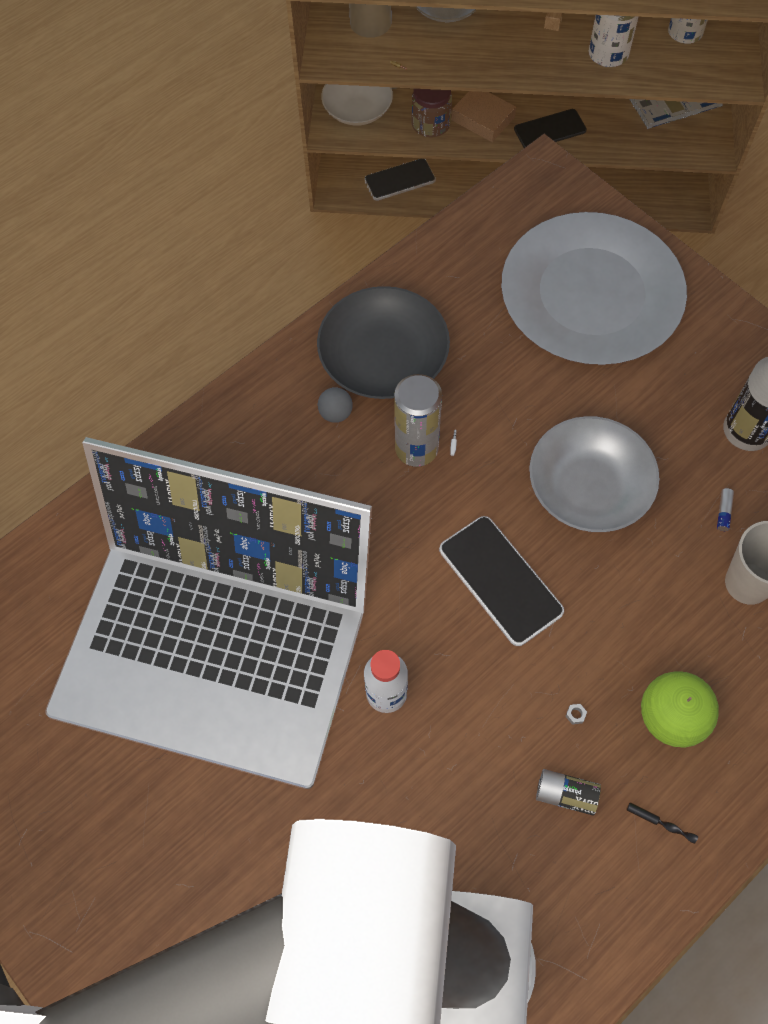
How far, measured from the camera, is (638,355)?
133.4cm

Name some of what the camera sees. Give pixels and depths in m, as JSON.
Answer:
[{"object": "bottle", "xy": [386, 681], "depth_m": 1.078}, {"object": "laptop", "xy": [216, 614], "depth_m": 1.205}]

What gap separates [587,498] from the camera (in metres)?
1.266

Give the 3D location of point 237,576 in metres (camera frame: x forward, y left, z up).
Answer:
(1.212, 0.167, -0.073)

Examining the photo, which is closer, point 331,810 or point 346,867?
point 346,867

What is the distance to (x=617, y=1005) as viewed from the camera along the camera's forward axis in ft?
3.433

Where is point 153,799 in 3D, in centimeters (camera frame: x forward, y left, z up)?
(113.4, 24.5, -30.6)

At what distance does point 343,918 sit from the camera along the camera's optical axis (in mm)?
589

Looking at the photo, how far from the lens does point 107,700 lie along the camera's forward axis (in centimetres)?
116.6

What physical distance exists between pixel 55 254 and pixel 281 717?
61.10 inches

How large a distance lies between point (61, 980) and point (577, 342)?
0.932 metres

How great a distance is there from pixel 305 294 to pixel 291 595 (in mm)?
1218

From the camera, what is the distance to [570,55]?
2.051m

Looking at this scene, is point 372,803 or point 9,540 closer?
point 372,803

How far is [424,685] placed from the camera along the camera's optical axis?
3.872ft

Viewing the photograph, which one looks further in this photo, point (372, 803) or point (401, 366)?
point (401, 366)

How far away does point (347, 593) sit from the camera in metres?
1.179

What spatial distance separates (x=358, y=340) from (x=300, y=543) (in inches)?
13.70
